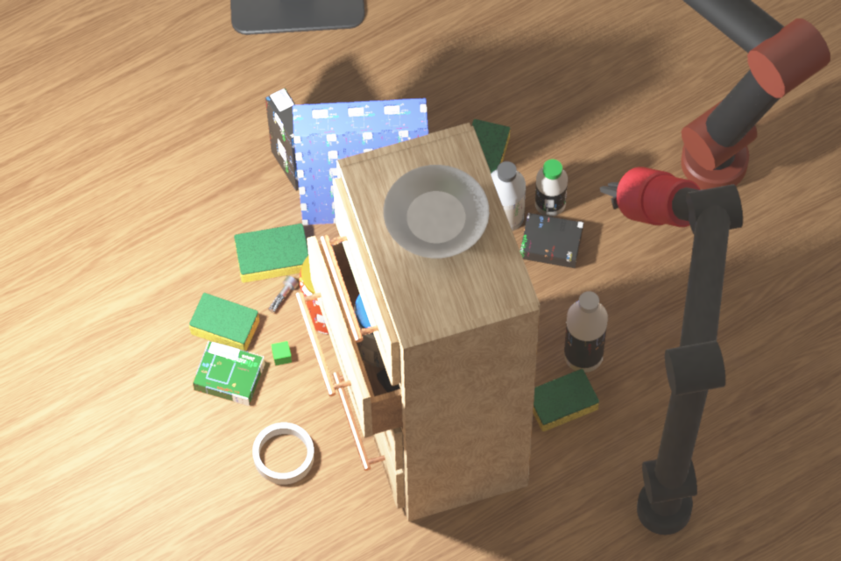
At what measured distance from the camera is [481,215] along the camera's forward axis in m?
3.81

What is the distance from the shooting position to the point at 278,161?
455.5 centimetres

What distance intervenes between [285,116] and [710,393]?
782 millimetres

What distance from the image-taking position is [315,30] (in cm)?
466.6

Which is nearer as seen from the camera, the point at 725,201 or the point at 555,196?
the point at 725,201

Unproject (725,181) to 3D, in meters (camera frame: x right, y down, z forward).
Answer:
(0.483, -0.157, 4.500)

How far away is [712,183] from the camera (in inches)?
177.22

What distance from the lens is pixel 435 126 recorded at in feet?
15.05

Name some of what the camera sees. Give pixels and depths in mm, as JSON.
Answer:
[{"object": "cube", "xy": [281, 353], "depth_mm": 4378}, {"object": "bottle", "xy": [551, 188], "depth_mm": 4436}]

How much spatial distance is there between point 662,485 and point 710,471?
0.19 meters

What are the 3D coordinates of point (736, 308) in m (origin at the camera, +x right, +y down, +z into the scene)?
(0.493, 0.043, 4.436)

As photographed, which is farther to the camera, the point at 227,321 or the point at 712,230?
the point at 227,321

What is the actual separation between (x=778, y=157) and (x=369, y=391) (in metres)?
0.97

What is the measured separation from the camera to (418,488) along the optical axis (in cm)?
417.8

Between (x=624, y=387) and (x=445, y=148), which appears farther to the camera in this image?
(x=624, y=387)

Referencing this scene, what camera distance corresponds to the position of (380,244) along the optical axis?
380.9cm

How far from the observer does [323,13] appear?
467.3 cm

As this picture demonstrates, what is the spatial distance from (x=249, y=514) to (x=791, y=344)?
0.88 meters
